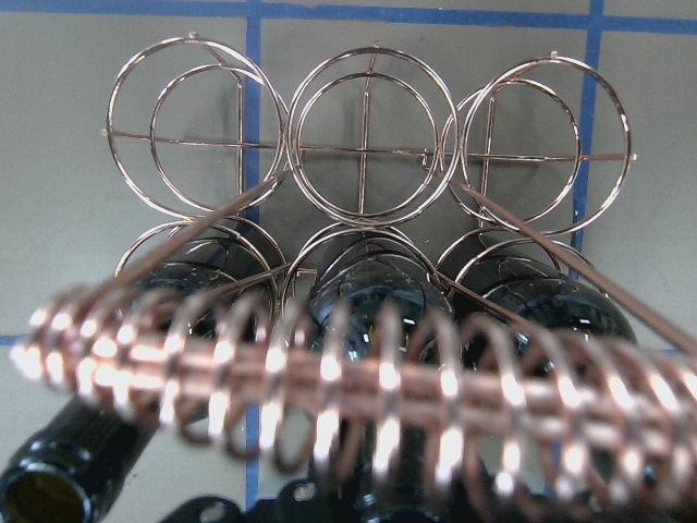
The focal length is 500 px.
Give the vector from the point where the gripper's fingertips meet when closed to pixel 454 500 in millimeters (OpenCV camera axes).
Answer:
(11, -6, -49)

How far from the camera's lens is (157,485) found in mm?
397

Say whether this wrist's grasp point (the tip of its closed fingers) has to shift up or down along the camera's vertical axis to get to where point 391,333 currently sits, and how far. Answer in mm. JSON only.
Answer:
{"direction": "up", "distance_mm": 38}

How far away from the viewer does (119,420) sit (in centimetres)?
13.9

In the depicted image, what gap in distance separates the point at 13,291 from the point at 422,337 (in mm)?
350

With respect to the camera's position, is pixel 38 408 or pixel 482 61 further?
pixel 38 408

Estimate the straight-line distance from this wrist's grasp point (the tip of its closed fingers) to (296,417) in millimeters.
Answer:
245

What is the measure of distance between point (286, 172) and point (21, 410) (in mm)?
277

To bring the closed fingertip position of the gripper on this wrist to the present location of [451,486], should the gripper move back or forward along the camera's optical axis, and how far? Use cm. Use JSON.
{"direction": "back", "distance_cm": 4.3}

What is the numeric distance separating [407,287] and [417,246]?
0.644 ft

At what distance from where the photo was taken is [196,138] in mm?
356

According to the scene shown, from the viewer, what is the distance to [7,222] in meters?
0.364

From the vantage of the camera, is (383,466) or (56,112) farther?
(56,112)

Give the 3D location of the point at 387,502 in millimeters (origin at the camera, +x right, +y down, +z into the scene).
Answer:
(7, 52, 107)

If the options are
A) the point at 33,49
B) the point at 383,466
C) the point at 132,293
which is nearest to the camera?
the point at 383,466

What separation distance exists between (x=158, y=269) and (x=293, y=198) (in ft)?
0.498

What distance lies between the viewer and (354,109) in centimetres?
35.4

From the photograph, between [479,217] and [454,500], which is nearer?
[454,500]

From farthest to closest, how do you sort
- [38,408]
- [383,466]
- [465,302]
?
[38,408]
[465,302]
[383,466]

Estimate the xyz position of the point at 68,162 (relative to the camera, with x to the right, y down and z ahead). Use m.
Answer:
(-0.205, -0.068, 0.358)

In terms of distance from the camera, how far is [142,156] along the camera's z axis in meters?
0.358

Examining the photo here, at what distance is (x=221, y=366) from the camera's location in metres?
0.119

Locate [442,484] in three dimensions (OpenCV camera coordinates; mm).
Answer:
(21, 53, 118)

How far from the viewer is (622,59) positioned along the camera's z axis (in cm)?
35.1

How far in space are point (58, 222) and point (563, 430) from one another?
37.0 centimetres

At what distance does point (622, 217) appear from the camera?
36.9 cm

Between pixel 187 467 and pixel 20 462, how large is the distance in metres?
0.302
